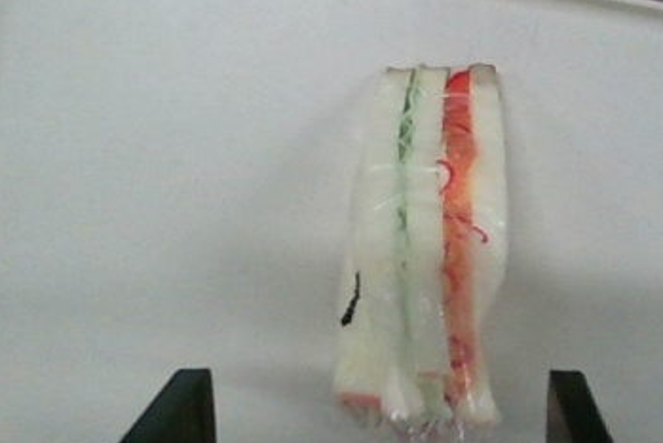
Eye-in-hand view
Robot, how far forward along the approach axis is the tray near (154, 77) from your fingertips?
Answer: About 0.144m.
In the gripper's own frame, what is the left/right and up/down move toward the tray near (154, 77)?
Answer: Left: 0.101m, up: 0.062m.
